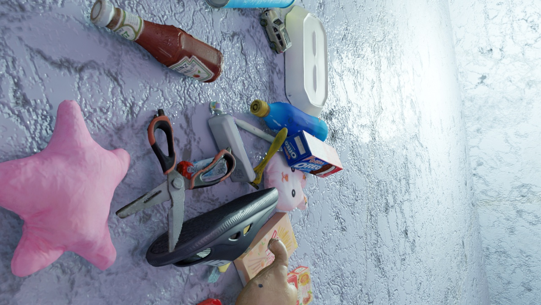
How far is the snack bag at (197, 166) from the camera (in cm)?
61.8
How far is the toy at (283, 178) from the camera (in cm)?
79.4
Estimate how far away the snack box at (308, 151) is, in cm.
82.4
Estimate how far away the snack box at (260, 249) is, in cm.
74.5
